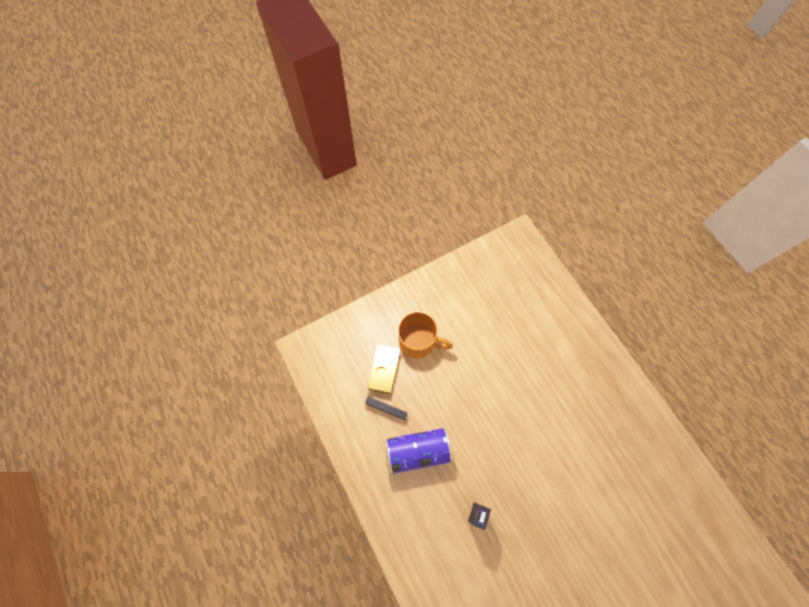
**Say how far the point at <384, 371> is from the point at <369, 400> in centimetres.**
6.8

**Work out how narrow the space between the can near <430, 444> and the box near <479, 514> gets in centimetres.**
8.4

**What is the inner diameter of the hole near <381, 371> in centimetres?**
2.4

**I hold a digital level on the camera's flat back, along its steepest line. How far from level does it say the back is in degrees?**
20

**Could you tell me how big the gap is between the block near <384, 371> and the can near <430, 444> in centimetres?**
8.8

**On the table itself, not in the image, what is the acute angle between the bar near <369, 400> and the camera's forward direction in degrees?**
68

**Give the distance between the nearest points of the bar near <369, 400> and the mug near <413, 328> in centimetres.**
11.3

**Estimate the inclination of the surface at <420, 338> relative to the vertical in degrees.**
90

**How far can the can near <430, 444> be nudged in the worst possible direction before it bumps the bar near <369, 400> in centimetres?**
3.2

